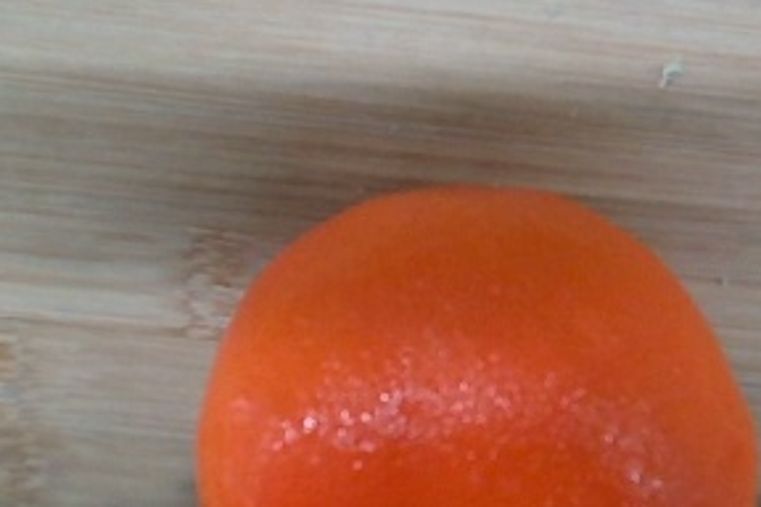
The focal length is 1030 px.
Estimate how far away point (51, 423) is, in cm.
16.9
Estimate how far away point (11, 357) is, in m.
0.167
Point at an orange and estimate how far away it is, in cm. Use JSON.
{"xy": [479, 442], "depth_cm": 11.1}
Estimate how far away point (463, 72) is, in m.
0.159
